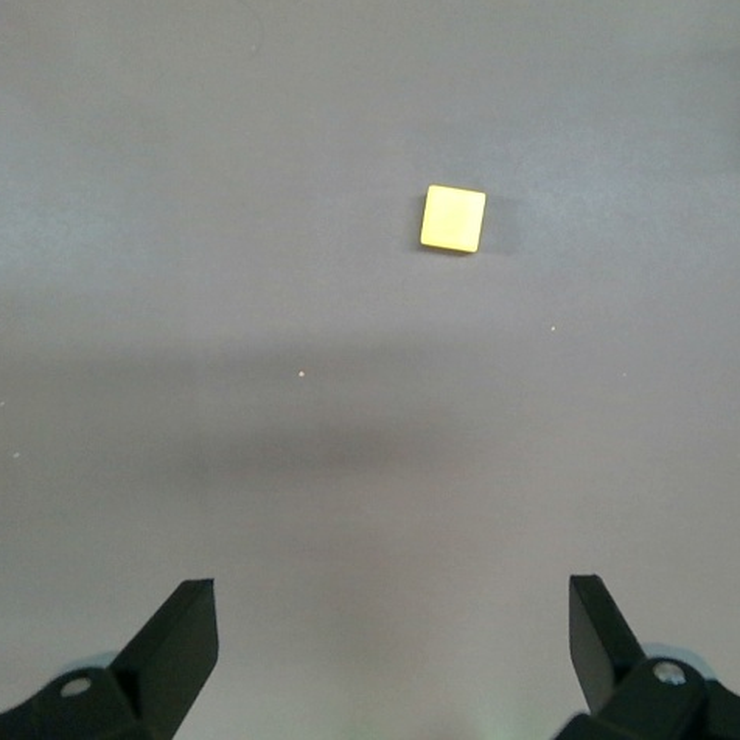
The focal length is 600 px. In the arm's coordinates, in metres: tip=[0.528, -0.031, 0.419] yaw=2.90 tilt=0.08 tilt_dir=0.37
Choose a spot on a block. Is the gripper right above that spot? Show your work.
Block: at (454, 219)
Where the gripper would land: (446, 360)
Error right in the image ≈ 0.009 m
Error up in the image ≈ 0.129 m
Image right, in the arm's axes = (cos(yaw), sin(yaw)) = (cos(2.90), sin(2.90)) = (-0.971, 0.239)
Image up, in the arm's axes = (-sin(yaw), cos(yaw)) = (-0.239, -0.971)
Move = error right × image right + error up × image up = 0.009 × (-0.971, 0.239) + 0.129 × (-0.239, -0.971) = (-0.040, -0.123) m
New position = tip + move = (0.528, -0.031) + (-0.040, -0.123) = (0.488, -0.154) m
Length of the move = √((-0.040)² + (-0.123)²) = 0.129 m
Lined up (within 0.02 m)? 0.129 ≥ 0.02, so no
